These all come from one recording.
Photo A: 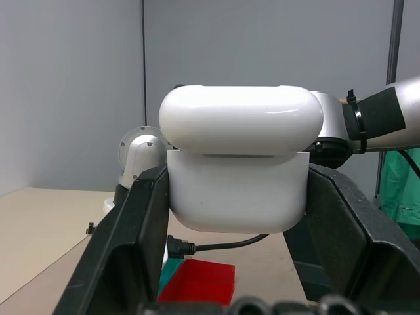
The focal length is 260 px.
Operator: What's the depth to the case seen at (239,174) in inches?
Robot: Roughly 3.5 inches.
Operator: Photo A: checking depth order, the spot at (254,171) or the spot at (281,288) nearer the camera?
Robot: Closer: the spot at (254,171)
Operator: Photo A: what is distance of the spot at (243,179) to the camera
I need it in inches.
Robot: Looks like 3.5 inches.
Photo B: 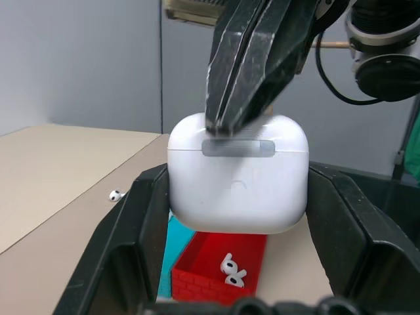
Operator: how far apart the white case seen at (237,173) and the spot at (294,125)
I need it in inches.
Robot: Just about 1.0 inches.
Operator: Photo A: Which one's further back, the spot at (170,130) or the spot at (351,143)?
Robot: The spot at (351,143), I'd say.
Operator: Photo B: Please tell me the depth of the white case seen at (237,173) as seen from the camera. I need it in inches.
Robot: Maybe 3.5 inches.
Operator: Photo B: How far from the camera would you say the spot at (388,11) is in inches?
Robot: The depth is 8.1 inches.
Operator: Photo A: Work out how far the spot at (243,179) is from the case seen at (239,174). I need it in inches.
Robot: About 0.1 inches.
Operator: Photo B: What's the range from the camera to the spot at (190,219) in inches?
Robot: 3.6 inches from the camera.
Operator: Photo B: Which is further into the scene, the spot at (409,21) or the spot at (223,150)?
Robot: That would be the spot at (409,21).
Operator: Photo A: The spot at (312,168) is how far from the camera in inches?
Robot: 3.6 inches, roughly.
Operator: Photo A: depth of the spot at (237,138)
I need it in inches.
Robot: It's 3.1 inches away.
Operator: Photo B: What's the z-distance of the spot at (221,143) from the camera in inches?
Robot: Somewhere near 3.4 inches.
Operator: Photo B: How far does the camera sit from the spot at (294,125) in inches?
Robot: About 3.4 inches from the camera.
